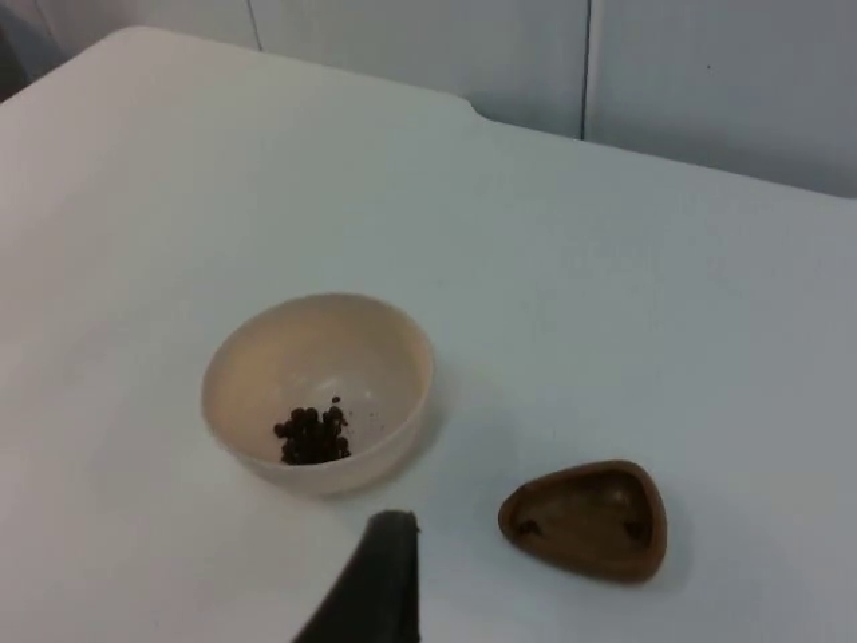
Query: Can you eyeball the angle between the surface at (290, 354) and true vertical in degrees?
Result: 20 degrees
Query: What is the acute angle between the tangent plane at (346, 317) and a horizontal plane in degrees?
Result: 76 degrees
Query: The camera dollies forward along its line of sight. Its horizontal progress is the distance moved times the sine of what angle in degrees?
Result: 45 degrees
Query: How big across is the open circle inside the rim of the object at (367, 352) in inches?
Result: 5.4 inches
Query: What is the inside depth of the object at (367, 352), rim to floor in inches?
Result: 2.6 inches
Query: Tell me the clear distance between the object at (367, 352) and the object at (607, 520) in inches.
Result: 2.4 inches
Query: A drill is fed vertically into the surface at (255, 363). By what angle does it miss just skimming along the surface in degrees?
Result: 18 degrees
